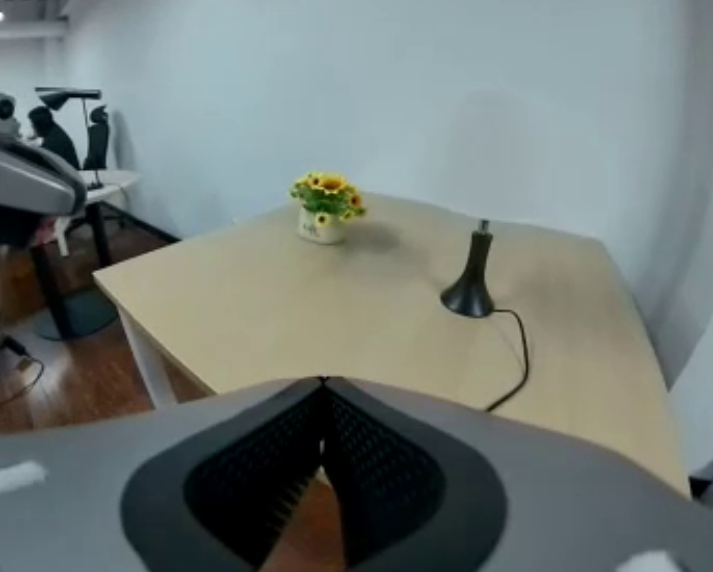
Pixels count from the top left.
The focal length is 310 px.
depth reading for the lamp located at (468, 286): 0.52 m.
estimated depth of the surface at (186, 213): 1.95 m.
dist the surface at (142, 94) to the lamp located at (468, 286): 2.50 m.
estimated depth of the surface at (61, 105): 0.85 m.
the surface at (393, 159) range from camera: 1.08 m.
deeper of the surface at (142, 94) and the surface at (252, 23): The surface at (142, 94).
